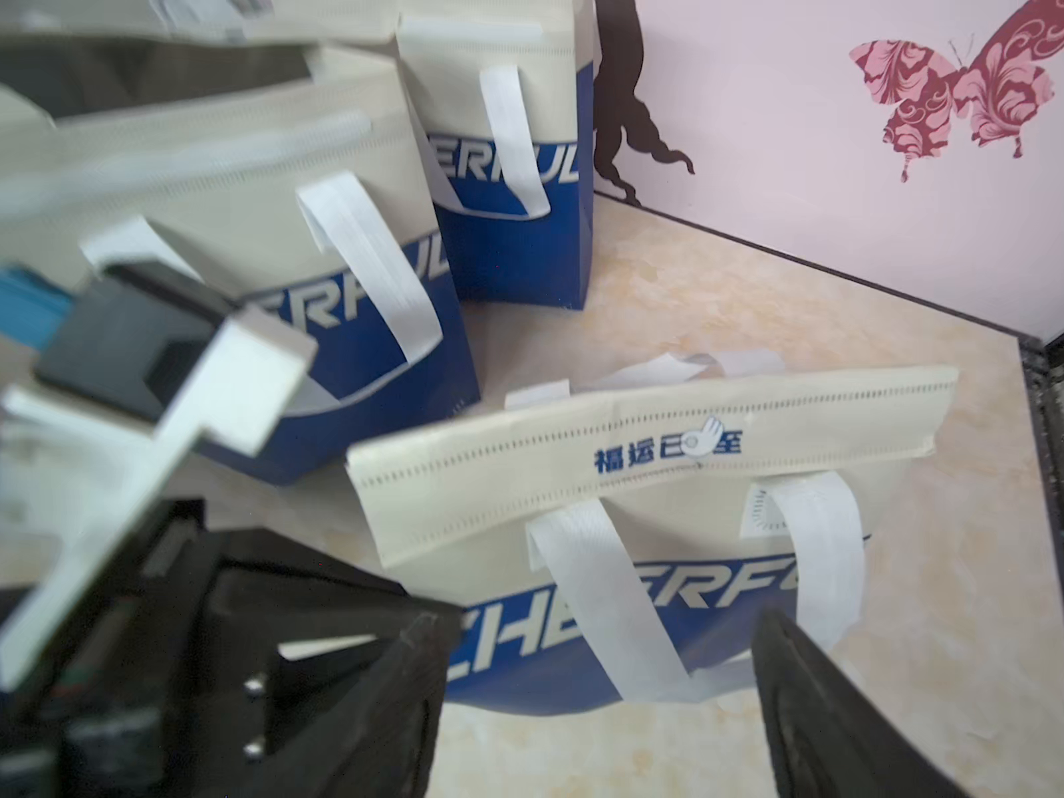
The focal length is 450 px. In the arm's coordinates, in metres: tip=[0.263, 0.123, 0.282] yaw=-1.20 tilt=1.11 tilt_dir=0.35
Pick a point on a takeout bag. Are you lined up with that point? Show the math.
Takeout bag: pixel (616, 519)
Spot straight below the gripper: (580, 711)
Error right in the picture ≈ 0.008 m
Error up in the picture ≈ 0.042 m
Picture right, in the arm's axes = (cos(yaw), sin(yaw)) = (cos(-1.20), sin(-1.20)) = (0.362, -0.932)
Picture up, in the arm's axes = (-sin(yaw), cos(yaw)) = (0.932, 0.362)
Move = error right × picture right + error up × picture up = 0.008 × (0.362, -0.932) + 0.042 × (0.932, 0.362) = (0.042, 0.008) m
Goal = tip + move = (0.263, 0.123) + (0.042, 0.008) = (0.305, 0.131) m
Length of the move = √(0.042² + 0.008²) = 0.043 m
Lined up (within 0.02 m)? 0.043 ≥ 0.02, so no
